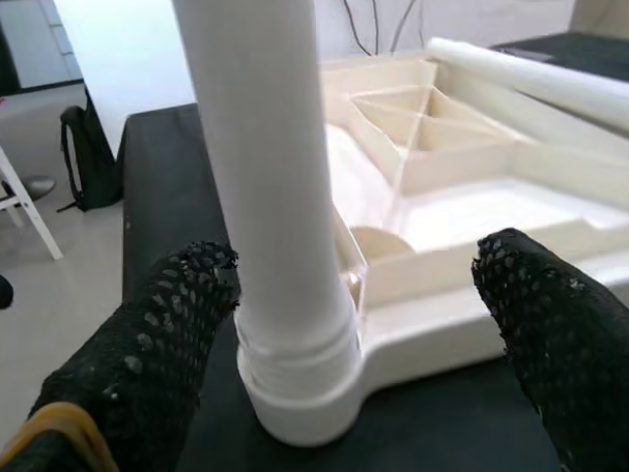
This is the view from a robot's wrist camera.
- Between the spot at pixel (397, 388) and the spot at pixel (576, 387), what's closest to the camera?
- the spot at pixel (576, 387)
- Between the spot at pixel (412, 381) and the spot at pixel (579, 322), what's closest to the camera?
- the spot at pixel (579, 322)
- Between the spot at pixel (529, 262) and the spot at pixel (372, 370), what's closest to the camera?
- the spot at pixel (529, 262)
- I want to know how far the spot at pixel (198, 304) is from the camera. No need to be exact. Say it as you would aloud.
- eight centimetres
- Now find how far the spot at pixel (576, 387) is from the spot at pixel (372, 370). No need to be exact. Say it as you would aloud.
- eleven centimetres
